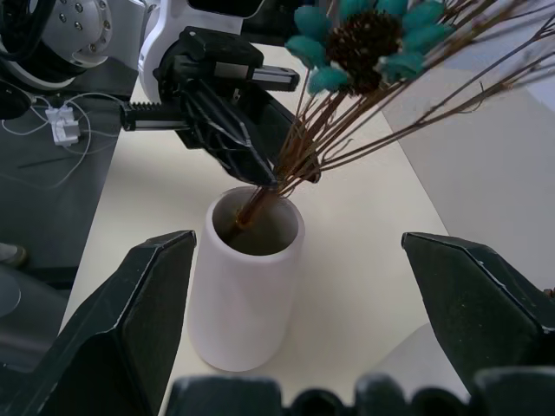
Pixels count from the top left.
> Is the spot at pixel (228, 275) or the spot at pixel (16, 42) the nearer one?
The spot at pixel (228, 275).
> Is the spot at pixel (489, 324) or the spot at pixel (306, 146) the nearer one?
The spot at pixel (489, 324).
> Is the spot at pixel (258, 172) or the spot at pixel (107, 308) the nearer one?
The spot at pixel (107, 308).
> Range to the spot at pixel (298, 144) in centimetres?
13.2 cm.
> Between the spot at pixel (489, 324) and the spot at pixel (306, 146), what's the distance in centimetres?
8.6 cm.
